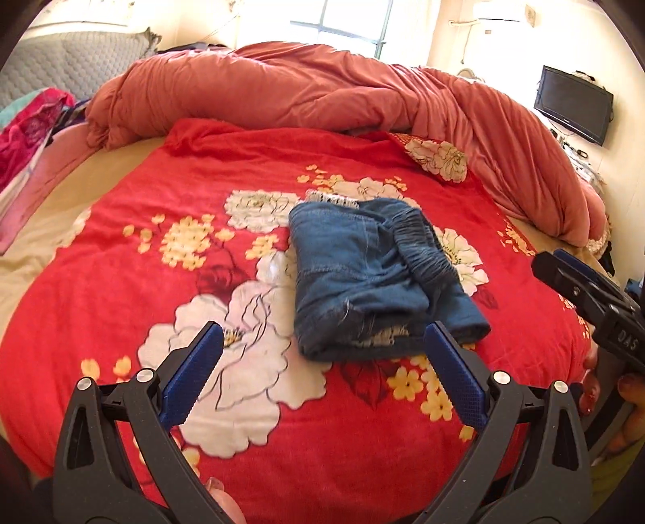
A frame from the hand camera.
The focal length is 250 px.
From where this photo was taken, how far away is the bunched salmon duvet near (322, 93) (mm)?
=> 515 millimetres.
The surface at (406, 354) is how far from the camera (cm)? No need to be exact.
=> Estimated at 18 centimetres.
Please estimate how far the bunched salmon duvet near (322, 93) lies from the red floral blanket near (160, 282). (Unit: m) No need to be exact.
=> It comes to 0.55 metres.
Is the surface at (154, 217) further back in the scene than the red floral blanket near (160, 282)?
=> Yes.
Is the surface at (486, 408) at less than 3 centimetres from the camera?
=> No.
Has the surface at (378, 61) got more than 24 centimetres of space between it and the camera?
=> Yes.
